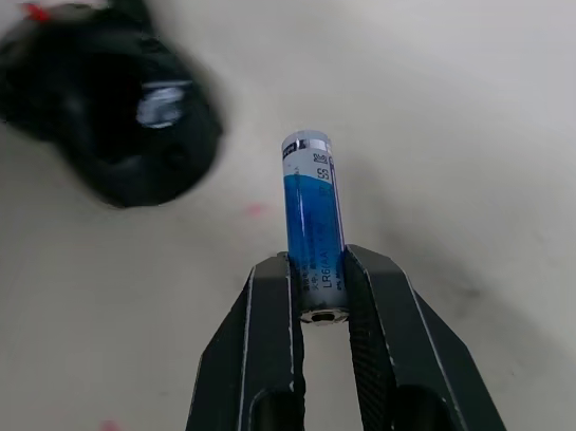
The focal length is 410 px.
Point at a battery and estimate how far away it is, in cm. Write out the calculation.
Pixel: (316, 210)
Edge pixels: (286, 227), (341, 224)
Span in pixels = sqrt((341 - 286)**2 + (227 - 224)**2) = 55 px
True span ~ 1.3 cm
Depth = focal length * true span / span in pixels = 410 * 1.3 / 55 = 9.7 cm
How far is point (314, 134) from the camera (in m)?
0.108
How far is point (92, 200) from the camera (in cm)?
15.8
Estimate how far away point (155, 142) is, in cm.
14.7
